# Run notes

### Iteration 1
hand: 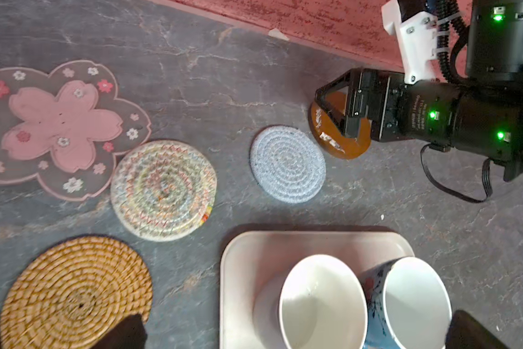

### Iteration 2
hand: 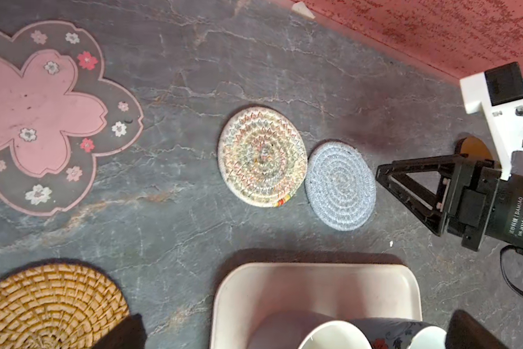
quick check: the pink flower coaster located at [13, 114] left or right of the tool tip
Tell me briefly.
From what I can see, left.

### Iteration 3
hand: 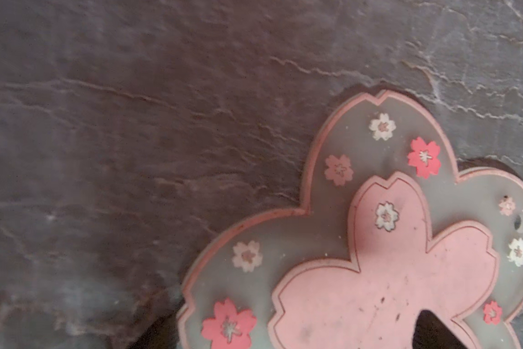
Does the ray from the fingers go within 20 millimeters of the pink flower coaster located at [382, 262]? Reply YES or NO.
NO
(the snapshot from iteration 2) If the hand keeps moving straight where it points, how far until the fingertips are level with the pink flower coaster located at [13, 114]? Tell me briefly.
Around 168 millimeters forward.

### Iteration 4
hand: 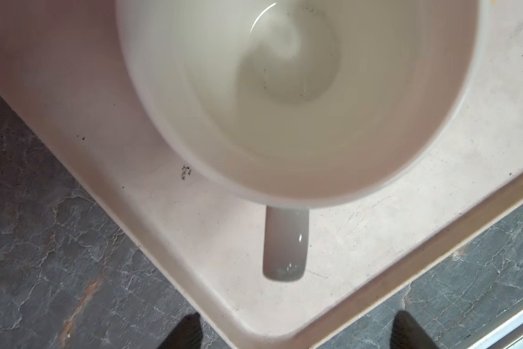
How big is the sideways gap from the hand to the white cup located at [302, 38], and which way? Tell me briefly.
6 millimeters right, roughly.
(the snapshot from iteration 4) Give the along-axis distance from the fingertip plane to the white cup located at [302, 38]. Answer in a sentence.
I'd say 107 millimeters.
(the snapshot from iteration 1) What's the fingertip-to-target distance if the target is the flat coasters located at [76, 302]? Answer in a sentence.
The fingertips are 261 millimeters from the flat coasters located at [76, 302].
